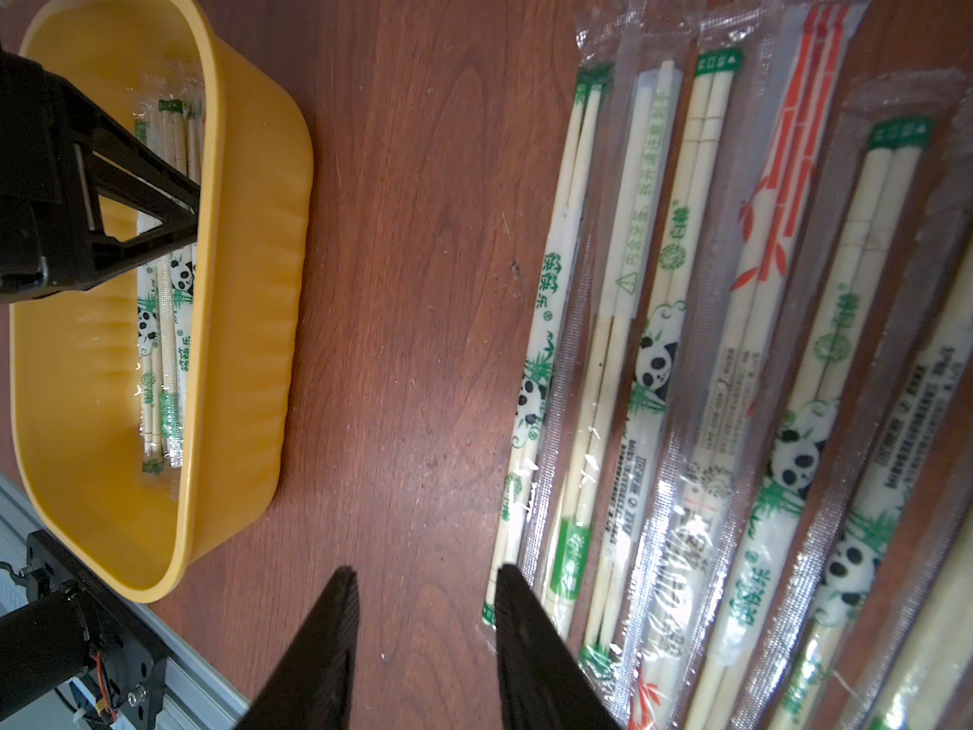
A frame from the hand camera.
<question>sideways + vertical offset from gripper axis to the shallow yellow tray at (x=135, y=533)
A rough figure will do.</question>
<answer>0.16 meters to the left and 0.09 meters down</answer>
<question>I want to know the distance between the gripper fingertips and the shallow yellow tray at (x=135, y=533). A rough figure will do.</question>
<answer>0.21 meters</answer>
